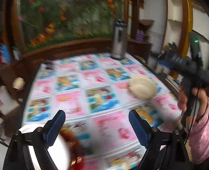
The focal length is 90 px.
Q: Is it more than 800 millimetres from the camera to the cream bowl at pixel (143, 87)?
a: Yes b: No
A: b
Q: Is it more than 400 millimetres from the camera to the tall steel flask at pixel (118, 40)?
a: No b: Yes
A: b
Q: Is it more than 1700 millimetres from the camera to pixel (50, 32)?
a: No b: Yes
A: a
